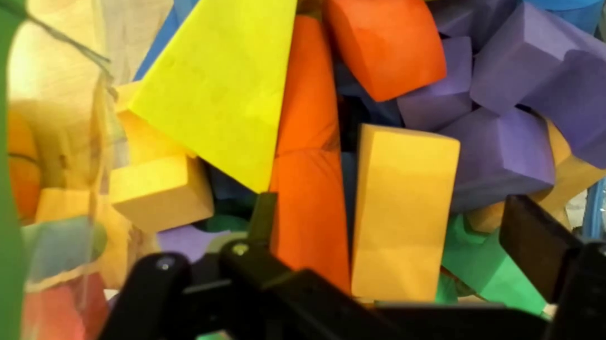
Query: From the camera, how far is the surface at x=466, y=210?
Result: 24.5cm
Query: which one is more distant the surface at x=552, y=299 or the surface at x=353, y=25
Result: the surface at x=353, y=25
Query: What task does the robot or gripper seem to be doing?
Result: It seems to be reaching into a pile of coloured blocks, probably to pick one up.
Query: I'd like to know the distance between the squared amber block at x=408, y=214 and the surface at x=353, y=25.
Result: 9.0cm
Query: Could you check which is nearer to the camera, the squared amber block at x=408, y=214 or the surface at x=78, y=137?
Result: the squared amber block at x=408, y=214
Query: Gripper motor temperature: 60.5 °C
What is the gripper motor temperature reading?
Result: The gripper motor temperature is 60.5 °C.
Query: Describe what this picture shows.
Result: A close-up view of a pile of colourful blocks in yellow, orange, purple and green, with black gripper parts at the bottom of the frame.
